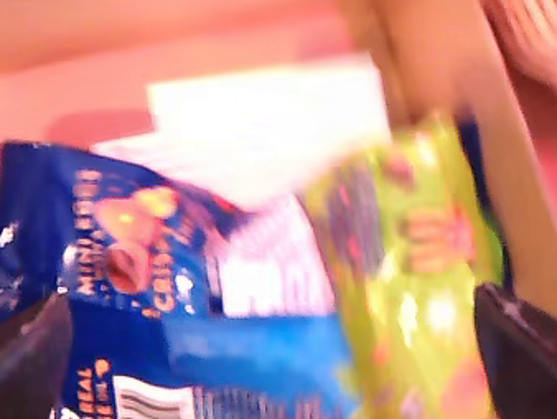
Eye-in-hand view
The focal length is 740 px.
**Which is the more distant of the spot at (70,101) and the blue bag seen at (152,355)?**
Probably the spot at (70,101).

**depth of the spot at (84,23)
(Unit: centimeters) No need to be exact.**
That's 23 cm.

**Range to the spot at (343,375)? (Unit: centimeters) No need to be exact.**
20 cm or so.

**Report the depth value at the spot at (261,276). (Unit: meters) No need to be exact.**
Somewhere near 0.20 m.

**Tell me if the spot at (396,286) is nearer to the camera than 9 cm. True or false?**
false

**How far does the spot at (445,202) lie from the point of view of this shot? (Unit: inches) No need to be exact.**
Close to 8 in.

